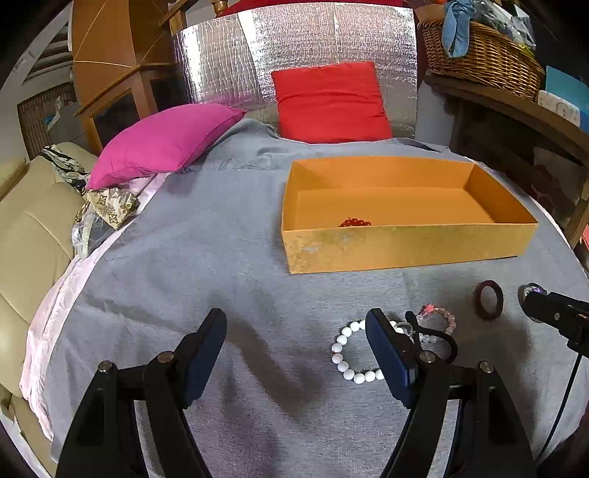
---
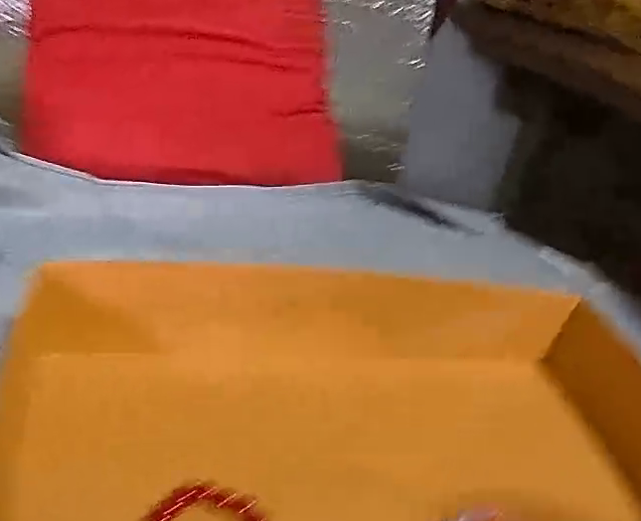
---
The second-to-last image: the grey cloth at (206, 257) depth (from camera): 31 cm
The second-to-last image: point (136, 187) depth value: 50 cm
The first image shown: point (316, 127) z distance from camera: 67 cm
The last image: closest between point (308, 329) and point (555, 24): point (308, 329)
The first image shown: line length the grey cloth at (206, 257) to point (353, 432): 28 cm
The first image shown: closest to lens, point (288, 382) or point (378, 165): point (288, 382)
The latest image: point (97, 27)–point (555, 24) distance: 57 cm
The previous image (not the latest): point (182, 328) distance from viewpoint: 22 cm
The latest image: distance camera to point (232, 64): 75 cm
